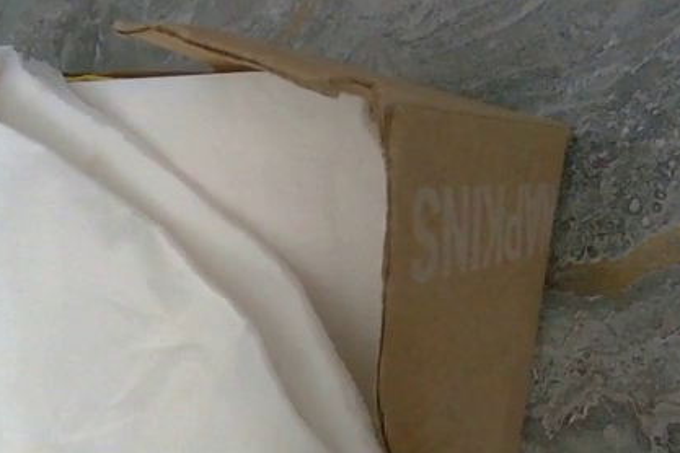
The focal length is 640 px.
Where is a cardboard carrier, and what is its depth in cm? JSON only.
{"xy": [432, 338], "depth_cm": 9.1}
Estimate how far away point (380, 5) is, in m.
0.14
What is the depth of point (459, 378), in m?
0.10
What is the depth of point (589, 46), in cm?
11.6
